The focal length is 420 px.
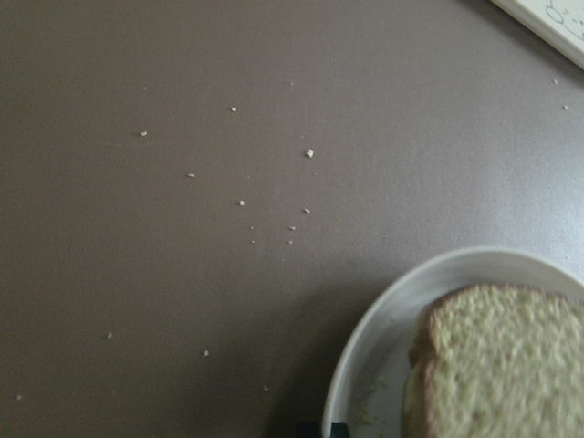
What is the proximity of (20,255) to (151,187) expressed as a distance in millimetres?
51

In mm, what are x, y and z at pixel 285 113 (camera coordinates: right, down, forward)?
(-3, -52, 204)

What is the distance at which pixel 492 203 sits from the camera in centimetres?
24.5

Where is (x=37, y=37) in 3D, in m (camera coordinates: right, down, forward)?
(-0.100, -0.072, 0.166)

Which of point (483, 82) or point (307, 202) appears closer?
point (307, 202)

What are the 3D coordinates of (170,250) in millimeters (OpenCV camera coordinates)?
(-47, 11, 164)

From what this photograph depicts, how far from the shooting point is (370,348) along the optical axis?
0.184 m

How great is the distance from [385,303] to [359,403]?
4.4cm

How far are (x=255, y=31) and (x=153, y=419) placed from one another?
177 millimetres

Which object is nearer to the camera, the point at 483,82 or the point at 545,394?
the point at 545,394

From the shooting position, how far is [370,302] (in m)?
0.194

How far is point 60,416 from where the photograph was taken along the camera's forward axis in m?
0.136

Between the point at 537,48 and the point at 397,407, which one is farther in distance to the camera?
the point at 537,48

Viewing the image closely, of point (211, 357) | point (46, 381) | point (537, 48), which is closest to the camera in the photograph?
point (46, 381)

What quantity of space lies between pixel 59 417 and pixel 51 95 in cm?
11.6

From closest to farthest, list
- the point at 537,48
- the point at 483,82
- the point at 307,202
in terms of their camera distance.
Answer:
the point at 307,202 → the point at 483,82 → the point at 537,48

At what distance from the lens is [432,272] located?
21.0cm

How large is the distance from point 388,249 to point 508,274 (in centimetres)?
7.4

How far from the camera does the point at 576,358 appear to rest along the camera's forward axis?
0.165m

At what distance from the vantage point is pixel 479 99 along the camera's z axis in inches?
10.48

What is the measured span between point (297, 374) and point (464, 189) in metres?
0.141

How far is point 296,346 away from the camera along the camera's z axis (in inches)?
6.86

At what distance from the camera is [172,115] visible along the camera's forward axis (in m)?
0.180
